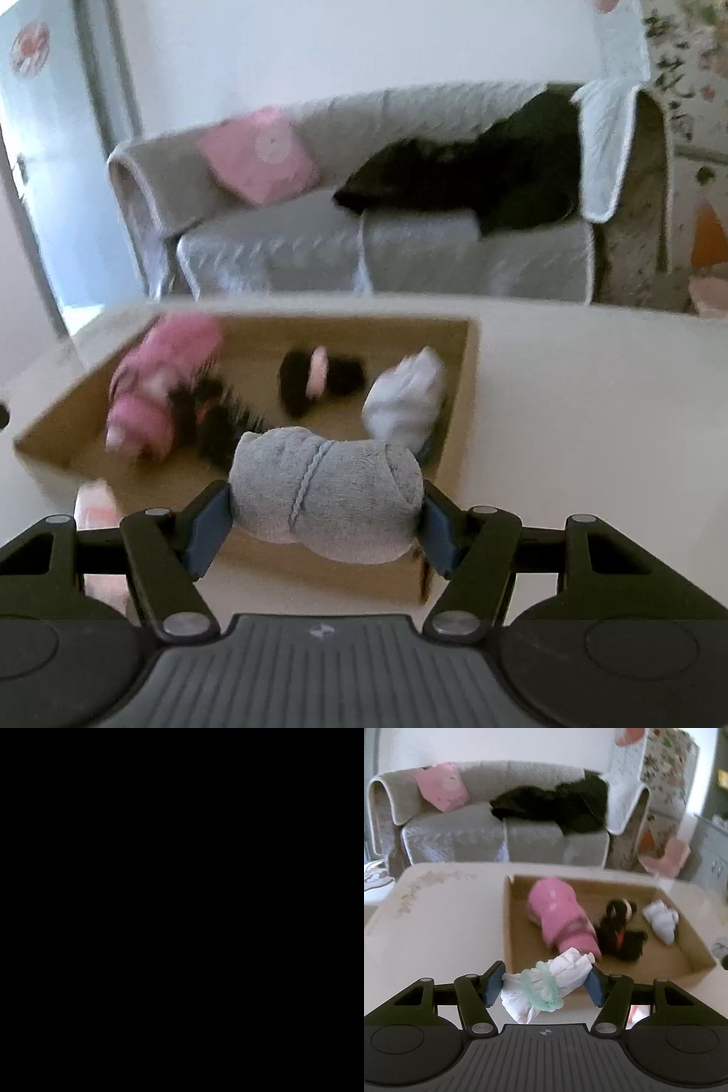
depth from camera for point 652,543
Use centimetres. Tell me briefly. The camera is 20.8 centimeters from point 652,543.
Roughly how far is point 447,62 from point 551,228 in the actual scene? Use centimetres. Tell me briefly. That's roughly 89.1 centimeters.
By what amount is point 196,521 deeper than point 91,692? Use centimetres. Tell me briefly. 5.9 centimeters behind.
Figure out the depth difference between point 252,78 and the closer point 150,181
Use centimetres. Tell me briefly. I'd say 37.9 centimeters.
How much is the distance from point 652,543 to point 196,521? Use centimetres. Tell me briefly. 24.3 centimeters
